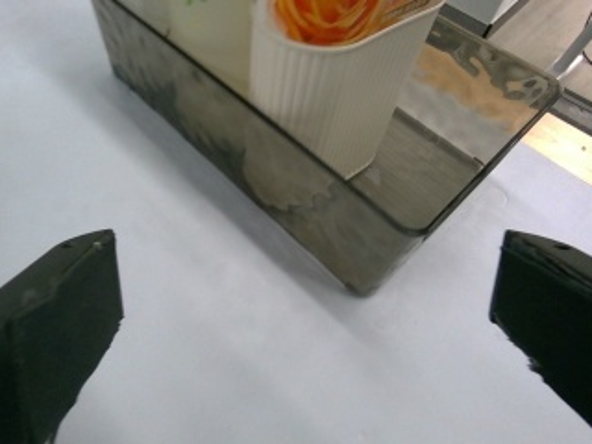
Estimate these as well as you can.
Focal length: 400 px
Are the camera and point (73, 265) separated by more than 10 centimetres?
no

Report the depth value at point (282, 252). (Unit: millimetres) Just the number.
241

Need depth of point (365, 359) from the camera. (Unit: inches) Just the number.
8.5

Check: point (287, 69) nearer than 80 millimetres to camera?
no

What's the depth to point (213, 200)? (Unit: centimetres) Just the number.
25.4

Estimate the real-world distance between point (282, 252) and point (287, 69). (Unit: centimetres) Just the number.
10.8

